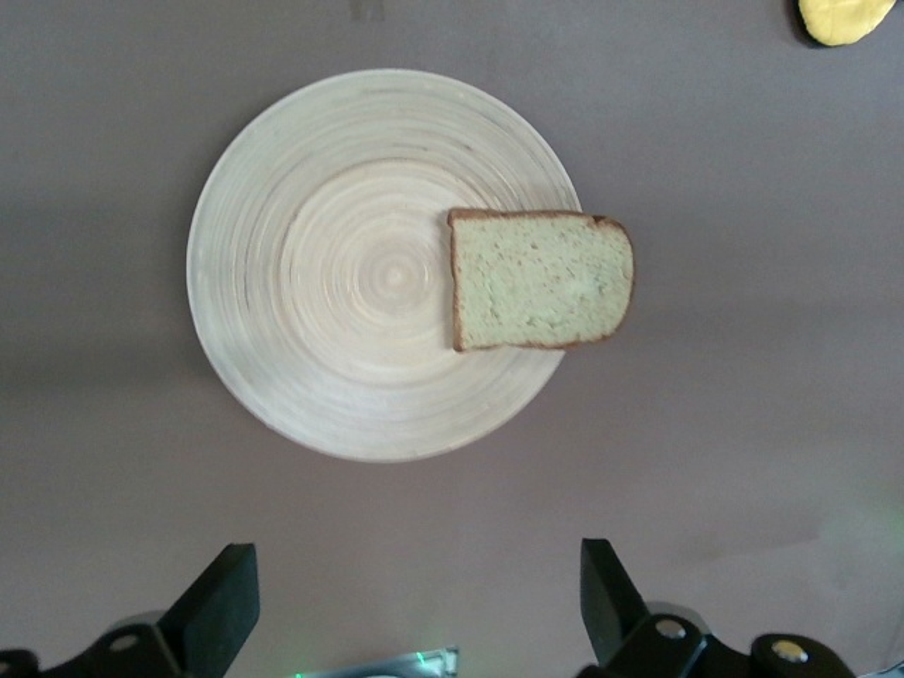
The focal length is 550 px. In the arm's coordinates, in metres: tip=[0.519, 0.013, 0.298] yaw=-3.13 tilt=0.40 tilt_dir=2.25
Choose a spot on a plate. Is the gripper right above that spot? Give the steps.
Plate: at (321, 274)
Spot straight below the gripper: (344, 281)
Offset right in the picture ≈ -0.017 m
Offset up in the picture ≈ 0.007 m
Picture right, in the arm's axes = (cos(yaw), sin(yaw)) = (cos(-3.13), sin(-3.13)) = (-1.000, -0.012)
Picture up, in the arm's axes = (-sin(yaw), cos(yaw)) = (0.012, -1.000)
Move = offset right * picture right + offset up * picture up = -0.017 * (-1.000, -0.012) + 0.007 * (0.012, -1.000) = (0.017, -0.007) m
New position = tip + move = (0.519, 0.013) + (0.017, -0.007) = (0.536, 0.006) m
Distance to move = sqrt(0.017^2 + (-0.007)^2) = 0.018 m
Lined up (within 0.02 m)? 0.018 < 0.02, so yes
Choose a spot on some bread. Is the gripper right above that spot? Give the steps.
Bread: at (544, 278)
Spot straight below the gripper: (344, 281)
Offset right in the picture ≈ 0.151 m
Offset up in the picture ≈ 0.000 m
Picture right, in the arm's axes = (cos(yaw), sin(yaw)) = (cos(-3.13), sin(-3.13)) = (-1.000, -0.012)
Picture up, in the arm's axes = (-sin(yaw), cos(yaw)) = (0.012, -1.000)
Move = offset right * picture right + offset up * picture up = 0.151 * (-1.000, -0.012) + 0.000 * (0.012, -1.000) = (-0.151, -0.002) m
New position = tip + move = (0.519, 0.013) + (-0.151, -0.002) = (0.368, 0.011) m
Distance to move = sqrt((-0.151)^2 + (-0.002)^2) = 0.151 m
Lined up (within 0.02 m)? 0.151 >= 0.02, so no
